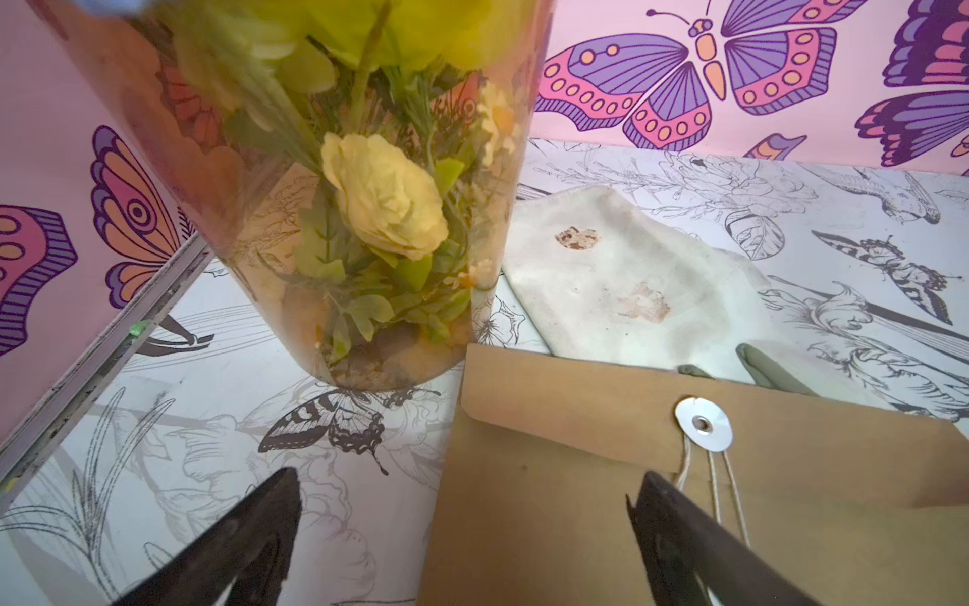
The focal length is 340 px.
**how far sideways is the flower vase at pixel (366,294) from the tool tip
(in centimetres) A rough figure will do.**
4 centimetres left

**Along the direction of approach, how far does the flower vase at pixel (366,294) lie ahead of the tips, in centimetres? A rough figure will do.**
6 centimetres

